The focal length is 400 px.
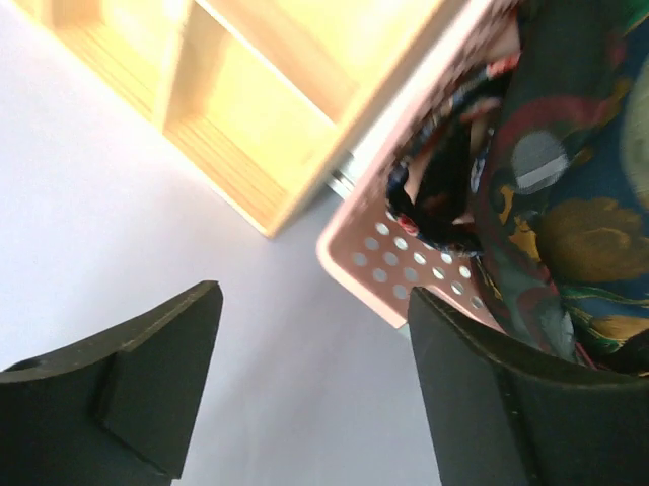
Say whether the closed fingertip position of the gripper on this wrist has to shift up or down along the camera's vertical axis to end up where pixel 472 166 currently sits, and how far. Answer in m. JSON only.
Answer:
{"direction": "up", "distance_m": 0.052}

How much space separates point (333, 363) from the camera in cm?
26.9

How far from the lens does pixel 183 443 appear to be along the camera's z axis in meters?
0.114

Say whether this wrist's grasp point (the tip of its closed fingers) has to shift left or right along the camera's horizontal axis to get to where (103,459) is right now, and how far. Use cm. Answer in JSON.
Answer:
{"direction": "left", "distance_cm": 3.6}

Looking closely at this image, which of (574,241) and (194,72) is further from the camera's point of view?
(194,72)

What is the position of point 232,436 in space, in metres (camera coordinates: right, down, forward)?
(-0.052, 0.105, 0.219)

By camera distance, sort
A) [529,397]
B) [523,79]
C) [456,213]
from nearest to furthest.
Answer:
[529,397] → [523,79] → [456,213]

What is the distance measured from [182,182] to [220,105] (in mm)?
64

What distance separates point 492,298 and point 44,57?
34.9 centimetres

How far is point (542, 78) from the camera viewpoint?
122 millimetres

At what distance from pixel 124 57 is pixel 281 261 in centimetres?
20.2

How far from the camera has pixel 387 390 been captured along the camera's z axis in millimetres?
278

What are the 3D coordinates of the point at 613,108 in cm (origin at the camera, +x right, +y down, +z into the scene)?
(8.2, -4.0, 11.2)

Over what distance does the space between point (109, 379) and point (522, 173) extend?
13.0cm

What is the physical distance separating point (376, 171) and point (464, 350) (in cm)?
10.5

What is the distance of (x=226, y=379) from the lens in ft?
0.765

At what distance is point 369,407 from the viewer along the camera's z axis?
0.266 m

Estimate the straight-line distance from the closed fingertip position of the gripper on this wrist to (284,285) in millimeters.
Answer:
136

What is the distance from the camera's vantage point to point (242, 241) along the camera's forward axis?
0.285 m

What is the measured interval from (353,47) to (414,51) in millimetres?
55

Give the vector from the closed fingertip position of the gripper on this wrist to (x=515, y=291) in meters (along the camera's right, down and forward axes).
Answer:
(0.088, 0.000, 0.021)

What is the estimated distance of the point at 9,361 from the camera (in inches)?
7.52

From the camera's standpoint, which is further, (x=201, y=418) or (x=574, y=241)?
(x=201, y=418)

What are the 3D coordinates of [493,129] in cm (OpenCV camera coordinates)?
(6.5, -4.6, 15.4)

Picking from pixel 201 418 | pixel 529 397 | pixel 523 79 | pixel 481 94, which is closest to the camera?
pixel 529 397

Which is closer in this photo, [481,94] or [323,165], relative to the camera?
[481,94]

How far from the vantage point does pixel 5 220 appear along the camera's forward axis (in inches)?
8.71
